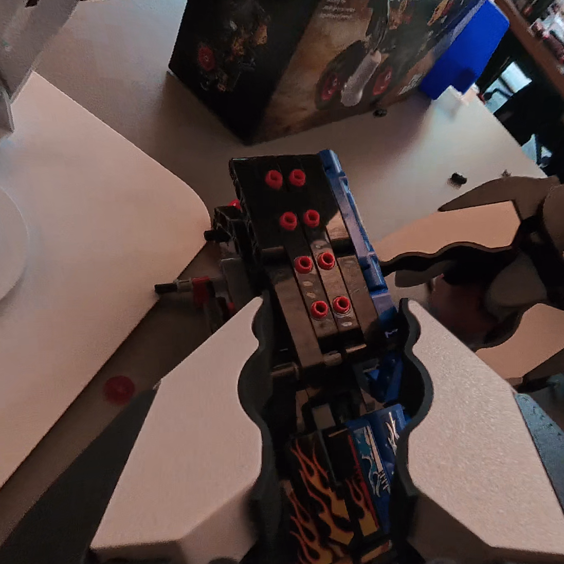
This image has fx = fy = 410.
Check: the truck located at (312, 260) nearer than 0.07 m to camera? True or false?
false

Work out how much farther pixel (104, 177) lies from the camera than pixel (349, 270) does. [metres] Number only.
0.088

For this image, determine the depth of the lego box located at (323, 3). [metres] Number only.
0.235

